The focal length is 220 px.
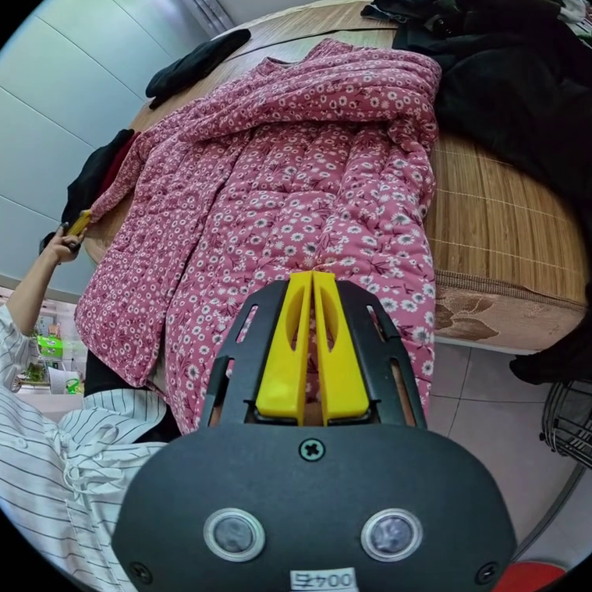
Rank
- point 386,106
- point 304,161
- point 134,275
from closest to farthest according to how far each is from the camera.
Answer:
point 386,106 → point 304,161 → point 134,275

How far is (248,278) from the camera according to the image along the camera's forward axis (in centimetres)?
24.6

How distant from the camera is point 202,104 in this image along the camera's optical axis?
0.342 m

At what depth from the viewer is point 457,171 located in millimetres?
206

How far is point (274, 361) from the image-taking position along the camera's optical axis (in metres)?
0.076

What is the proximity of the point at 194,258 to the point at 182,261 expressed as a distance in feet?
0.090

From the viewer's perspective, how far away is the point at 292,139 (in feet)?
0.907

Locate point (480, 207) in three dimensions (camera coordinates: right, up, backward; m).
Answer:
(0.218, 0.106, -0.189)

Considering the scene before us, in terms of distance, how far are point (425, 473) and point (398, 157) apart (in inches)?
11.26

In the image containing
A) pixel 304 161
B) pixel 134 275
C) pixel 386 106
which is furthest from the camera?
pixel 134 275

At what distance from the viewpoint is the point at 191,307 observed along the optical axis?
27.6 centimetres

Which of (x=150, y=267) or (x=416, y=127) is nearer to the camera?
(x=416, y=127)

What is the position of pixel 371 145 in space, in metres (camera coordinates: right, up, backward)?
(0.092, 0.190, -0.226)

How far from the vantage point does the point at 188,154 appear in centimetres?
37.3

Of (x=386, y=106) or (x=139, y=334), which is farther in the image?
(x=139, y=334)

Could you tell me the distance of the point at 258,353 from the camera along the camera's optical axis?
79 mm

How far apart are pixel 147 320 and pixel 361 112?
0.430m

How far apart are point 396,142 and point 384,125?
0.041m

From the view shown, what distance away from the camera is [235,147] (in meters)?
0.326

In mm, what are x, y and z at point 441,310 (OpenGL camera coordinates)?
(154, -16, -201)

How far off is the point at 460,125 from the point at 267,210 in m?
0.302

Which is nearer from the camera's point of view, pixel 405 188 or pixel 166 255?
pixel 405 188

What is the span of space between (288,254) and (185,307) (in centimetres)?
16.5
